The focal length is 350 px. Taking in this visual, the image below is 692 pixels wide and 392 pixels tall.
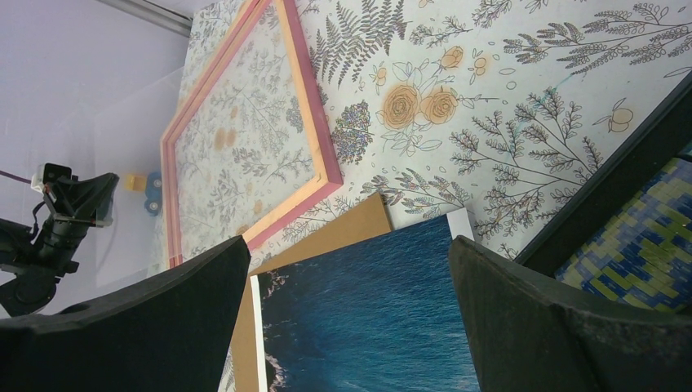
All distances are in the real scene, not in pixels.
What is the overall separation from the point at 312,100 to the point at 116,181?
382mm

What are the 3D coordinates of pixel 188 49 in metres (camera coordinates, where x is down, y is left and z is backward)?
(-0.309, 0.329, -0.718)

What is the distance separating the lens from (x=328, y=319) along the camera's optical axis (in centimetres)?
33.7

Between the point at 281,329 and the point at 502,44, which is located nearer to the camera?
the point at 502,44

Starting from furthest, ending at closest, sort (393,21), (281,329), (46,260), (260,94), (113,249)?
(113,249), (46,260), (260,94), (281,329), (393,21)

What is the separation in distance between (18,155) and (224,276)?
75.4cm

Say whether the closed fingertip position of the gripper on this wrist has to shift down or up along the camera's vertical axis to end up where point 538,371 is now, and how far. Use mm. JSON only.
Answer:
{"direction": "down", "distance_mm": 20}

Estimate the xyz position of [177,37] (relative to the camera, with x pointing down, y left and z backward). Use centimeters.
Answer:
(-35.2, 37.1, -75.6)

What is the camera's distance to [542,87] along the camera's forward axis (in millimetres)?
226

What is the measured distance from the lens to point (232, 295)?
128mm

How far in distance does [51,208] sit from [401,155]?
1.832 ft

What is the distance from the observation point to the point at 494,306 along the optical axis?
0.336ft

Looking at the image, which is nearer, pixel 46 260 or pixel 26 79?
pixel 46 260

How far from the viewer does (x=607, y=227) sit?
14.6 centimetres

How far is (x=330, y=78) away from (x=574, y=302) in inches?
13.66

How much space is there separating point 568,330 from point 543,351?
0.011m

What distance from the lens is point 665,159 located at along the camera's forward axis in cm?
13.8

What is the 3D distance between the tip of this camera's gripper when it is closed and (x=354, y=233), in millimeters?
177

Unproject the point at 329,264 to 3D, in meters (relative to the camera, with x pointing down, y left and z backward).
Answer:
(0.062, 0.019, -0.344)

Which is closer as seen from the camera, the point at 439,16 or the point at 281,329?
the point at 439,16

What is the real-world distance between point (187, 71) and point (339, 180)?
1.771 feet

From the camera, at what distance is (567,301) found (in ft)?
0.251

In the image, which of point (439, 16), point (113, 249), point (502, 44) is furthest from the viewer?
point (113, 249)

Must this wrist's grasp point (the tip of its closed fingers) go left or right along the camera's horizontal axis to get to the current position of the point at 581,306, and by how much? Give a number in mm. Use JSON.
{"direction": "right", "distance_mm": 49}

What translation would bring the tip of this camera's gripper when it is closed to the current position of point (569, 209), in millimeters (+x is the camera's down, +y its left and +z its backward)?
(-14, -104, -15)

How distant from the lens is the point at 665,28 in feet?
0.607

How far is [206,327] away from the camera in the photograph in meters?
0.106
